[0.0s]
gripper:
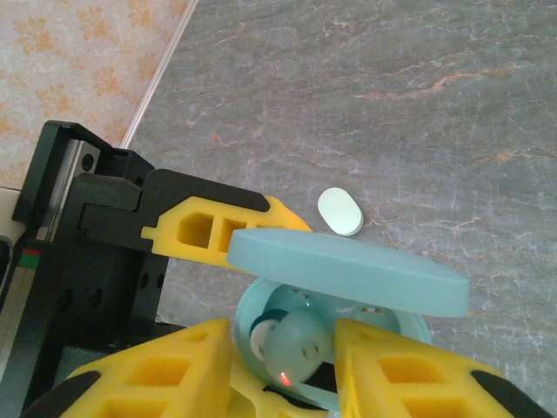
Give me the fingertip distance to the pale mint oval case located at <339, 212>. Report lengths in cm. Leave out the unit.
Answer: 30.7
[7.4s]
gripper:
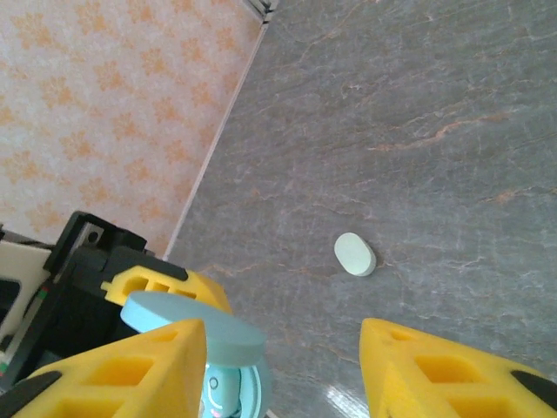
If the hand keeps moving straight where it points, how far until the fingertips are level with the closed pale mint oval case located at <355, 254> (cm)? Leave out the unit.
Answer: 29.3
